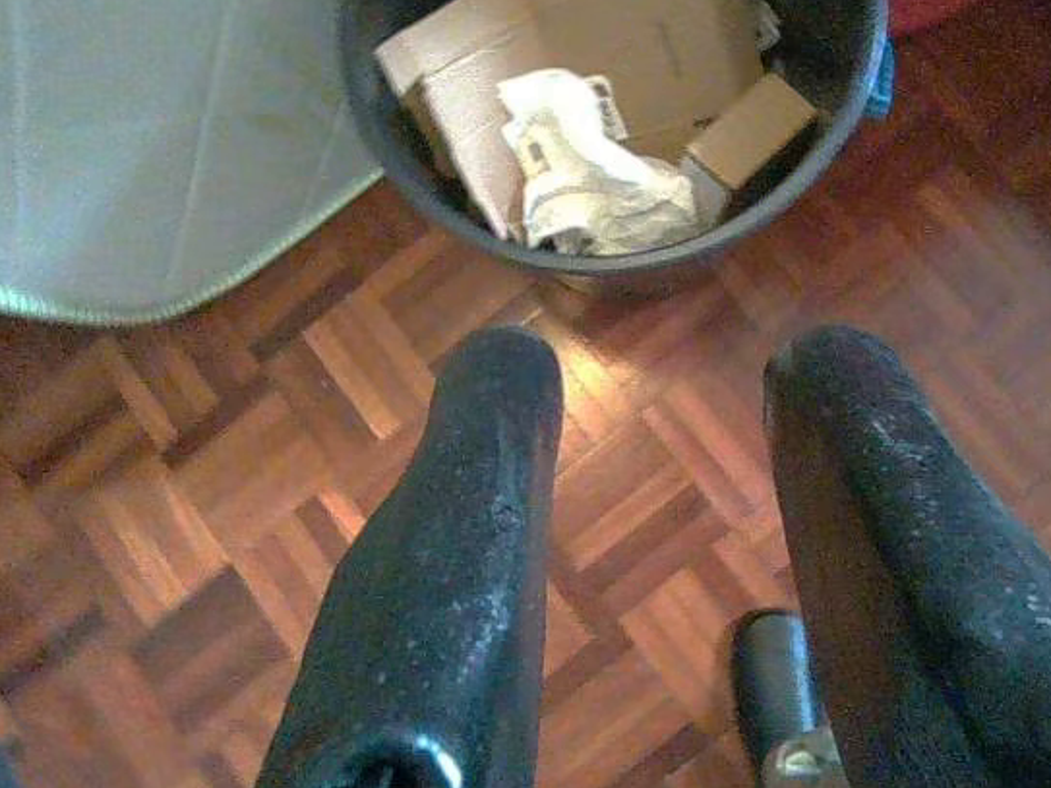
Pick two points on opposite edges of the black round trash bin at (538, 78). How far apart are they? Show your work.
Actual size ≈ 29.4 cm
Endpoints: (347, 78), (873, 78)
Size in the image = 873 − 347 = 526 px
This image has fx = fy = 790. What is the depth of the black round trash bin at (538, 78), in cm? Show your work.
Depth = focal length × actual size ÷ size in the image = 790 × 29.4 ÷ 526 = 44.2 cm
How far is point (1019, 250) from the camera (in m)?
0.652
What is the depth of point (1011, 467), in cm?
62.0
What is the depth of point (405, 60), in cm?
47.4
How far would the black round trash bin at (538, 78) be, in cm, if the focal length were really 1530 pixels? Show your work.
Depth = focal length × actual size ÷ size in the image = 1530 × 29.4 ÷ 526 = 85.5 cm
